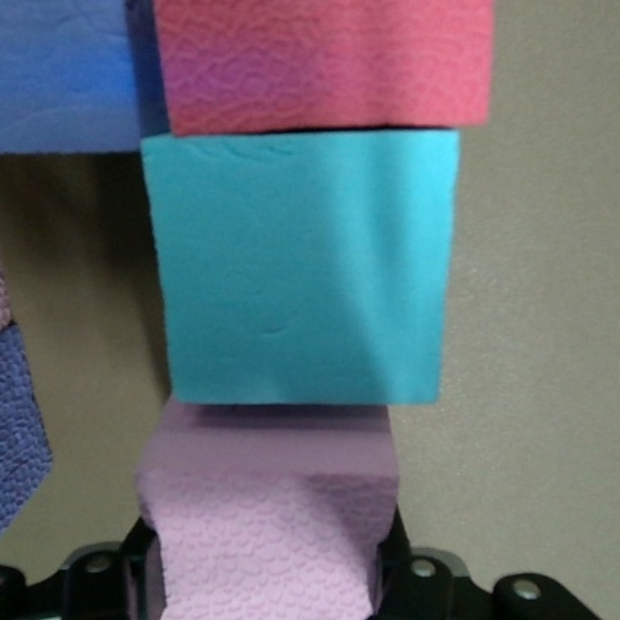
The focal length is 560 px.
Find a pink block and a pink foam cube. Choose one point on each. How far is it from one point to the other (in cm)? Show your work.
Pink block: pixel (269, 502), depth ≈ 12.7 cm
Pink foam cube: pixel (285, 49), depth ≈ 9.9 cm
Gap across the image ≈ 8.9 cm
Depth gap = 12.7 - 9.9 = 2.8 cm
Total distance = sqrt(gap across the image^2 + depth gap^2) = sqrt(8.9^2 + 2.8^2) = 9.3 cm
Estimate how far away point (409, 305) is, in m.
0.117
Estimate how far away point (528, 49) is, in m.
0.148
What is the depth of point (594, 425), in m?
0.190
